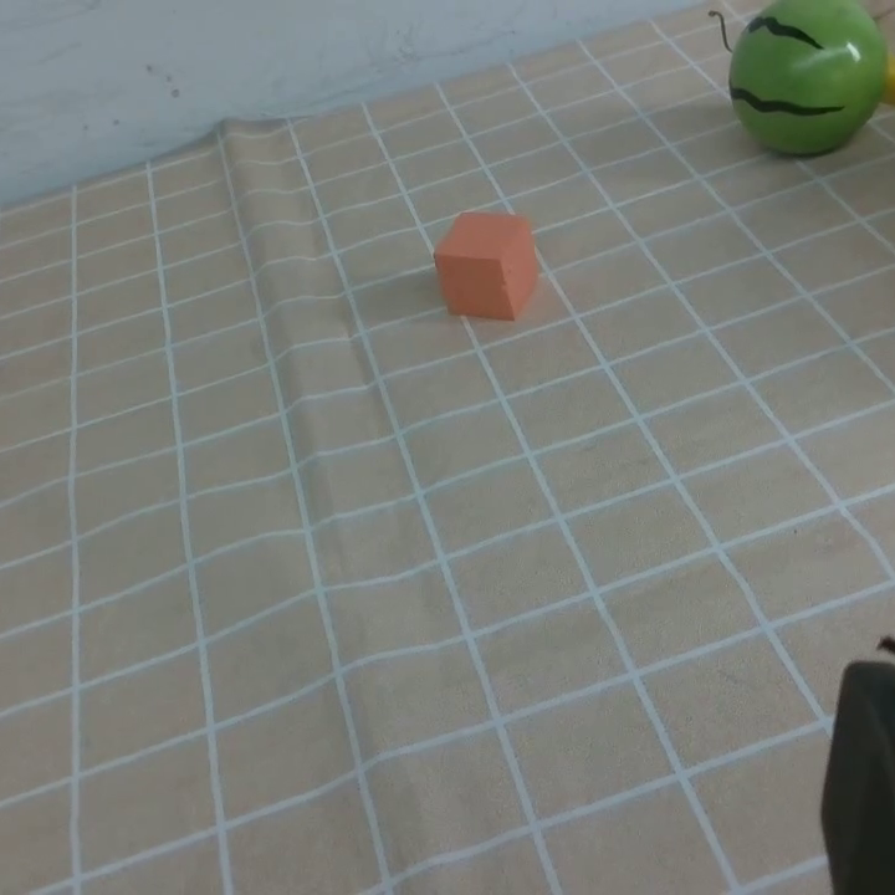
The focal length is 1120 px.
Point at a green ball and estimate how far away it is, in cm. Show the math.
Pixel: (808, 66)
Endpoints: (730, 77), (885, 77)
Size in pixels = 885 − 730 = 155 px
True size ≈ 7.3 cm
Depth = focal length × true size ÷ size in pixels = 1120 × 7.3 ÷ 155 = 52.7 cm
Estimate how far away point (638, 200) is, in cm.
57.9
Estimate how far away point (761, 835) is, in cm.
32.5
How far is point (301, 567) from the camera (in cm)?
43.8
